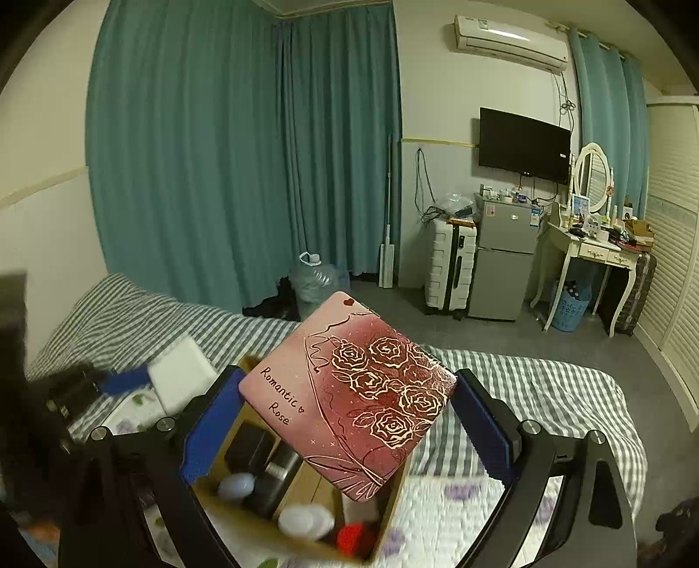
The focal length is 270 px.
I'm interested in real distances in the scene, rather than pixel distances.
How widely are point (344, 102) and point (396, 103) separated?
0.398 meters

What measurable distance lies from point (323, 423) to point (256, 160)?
185.8 centimetres

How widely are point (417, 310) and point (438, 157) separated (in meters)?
1.111

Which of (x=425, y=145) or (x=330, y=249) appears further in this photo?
(x=330, y=249)

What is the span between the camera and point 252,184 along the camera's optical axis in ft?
5.202

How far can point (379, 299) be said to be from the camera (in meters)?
2.036

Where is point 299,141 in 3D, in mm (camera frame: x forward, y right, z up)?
(1879, -391, 1206)

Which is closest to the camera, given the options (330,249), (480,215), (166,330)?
(166,330)

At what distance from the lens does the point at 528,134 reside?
1300mm

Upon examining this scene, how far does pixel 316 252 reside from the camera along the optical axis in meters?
2.296

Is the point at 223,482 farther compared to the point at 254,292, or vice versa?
the point at 254,292

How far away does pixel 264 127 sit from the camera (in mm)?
1586

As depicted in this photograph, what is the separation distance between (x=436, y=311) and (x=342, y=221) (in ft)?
3.332

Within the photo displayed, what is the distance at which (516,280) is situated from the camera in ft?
4.929

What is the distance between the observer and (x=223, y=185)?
1.336 meters

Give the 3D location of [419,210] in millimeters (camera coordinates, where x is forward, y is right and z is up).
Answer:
(1876, 520, 608)

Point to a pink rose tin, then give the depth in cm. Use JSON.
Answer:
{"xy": [349, 393], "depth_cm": 9.7}

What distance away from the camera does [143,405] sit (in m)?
0.326
